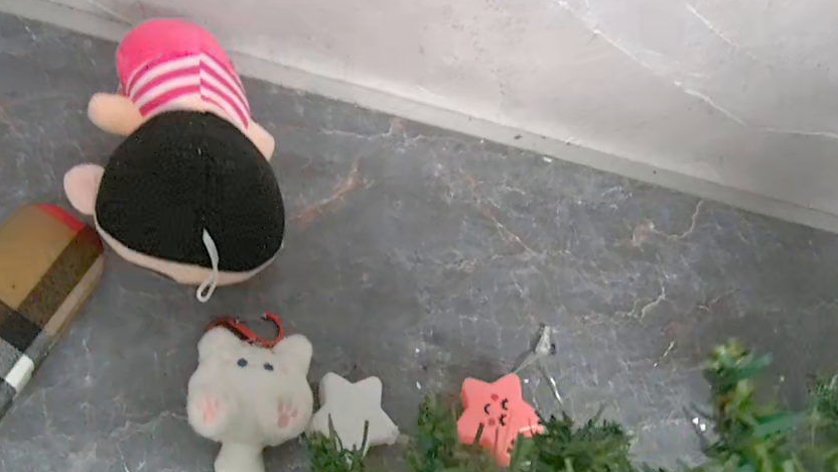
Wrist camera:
Q: If the screen darkens row by row starting at the top, which of the pink star or the plush doll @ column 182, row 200 goes dark first? Answer in JSON.
A: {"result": "the plush doll"}
Q: Facing the camera, which way do I nudge the plush doll so it gets nearer the pink star, my right or left? Answer in JSON.
A: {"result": "left"}
Q: Suppose the image is cut down the middle and the two halves trade places. Would the plush doll then sit in the right-hand half? Answer in JSON.
A: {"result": "yes"}
Q: Spin the picture a full turn in its own plane. Which side of the pink star is the white plush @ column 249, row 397 on then, left or right? Answer in JSON.
A: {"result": "left"}
Q: If this photo were rotated 180 degrees, would the white plush end up left of centre? Answer in JSON.
A: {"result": "no"}
